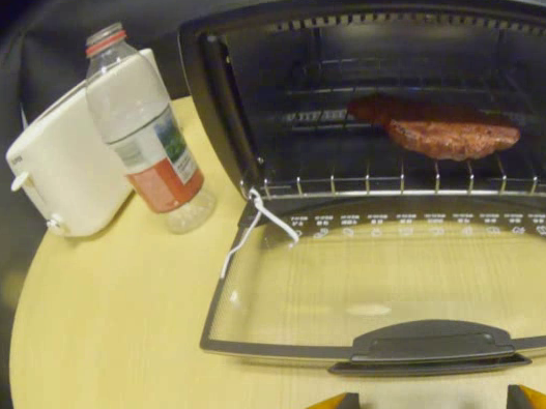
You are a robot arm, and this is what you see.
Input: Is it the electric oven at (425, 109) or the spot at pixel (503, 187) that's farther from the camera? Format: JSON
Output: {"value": "electric oven at (425, 109)"}
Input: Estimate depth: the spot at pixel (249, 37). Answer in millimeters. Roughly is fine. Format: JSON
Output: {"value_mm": 193}
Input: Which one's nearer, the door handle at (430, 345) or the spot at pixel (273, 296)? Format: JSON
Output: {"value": "door handle at (430, 345)"}
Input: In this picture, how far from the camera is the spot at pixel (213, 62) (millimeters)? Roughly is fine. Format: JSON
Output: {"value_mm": 205}
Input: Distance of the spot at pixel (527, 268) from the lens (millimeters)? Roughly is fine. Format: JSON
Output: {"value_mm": 172}
